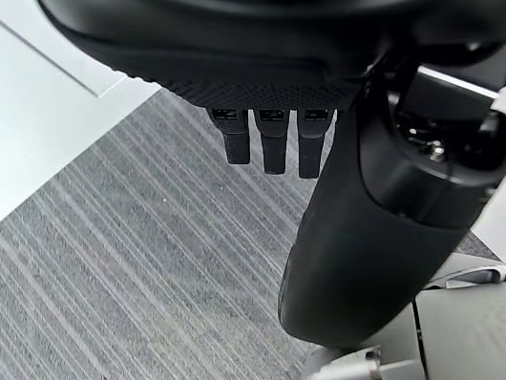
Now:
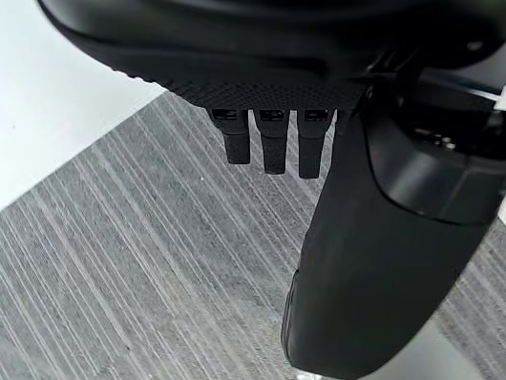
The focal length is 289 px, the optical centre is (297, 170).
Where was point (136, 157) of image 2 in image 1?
[96, 186]
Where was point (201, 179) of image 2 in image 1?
[164, 200]
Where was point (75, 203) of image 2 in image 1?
[38, 239]
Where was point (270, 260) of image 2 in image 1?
[239, 270]
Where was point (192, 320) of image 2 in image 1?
[167, 341]
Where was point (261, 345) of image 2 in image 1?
[239, 355]
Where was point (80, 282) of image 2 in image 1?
[50, 318]
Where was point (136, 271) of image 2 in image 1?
[105, 299]
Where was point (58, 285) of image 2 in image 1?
[27, 323]
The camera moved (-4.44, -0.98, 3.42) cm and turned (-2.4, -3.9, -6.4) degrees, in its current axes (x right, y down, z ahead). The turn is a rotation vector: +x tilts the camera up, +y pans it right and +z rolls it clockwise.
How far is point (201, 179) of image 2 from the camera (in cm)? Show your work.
Match in image 1: (164, 200)
Lens distortion: small
With the camera's turn undone = (164, 200) rotated by (2.4, 3.9, 6.4) degrees = (186, 174)
Disparity in x = 186 − 201 = -15 px
Pixels from centre = 186 − 297 = -111 px
Depth = (focal length × move right − pixels from centre × move ahead) / disparity = (289 × (-4.44) − (-111) × 3.42) / (-15) = (-1283.16 − (-379.62)) / (-15) = -903.54 / (-15) = 60.2 cm
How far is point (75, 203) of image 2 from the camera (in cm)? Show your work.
Match in image 1: (38, 239)
Lens distortion: small
With the camera's turn undone = (38, 239) rotated by (2.4, 3.9, 6.4) degrees = (68, 197)
Disparity in x = 68 − 75 = -7 px, too small to triangulate
Depth ≈ 58.9 cm
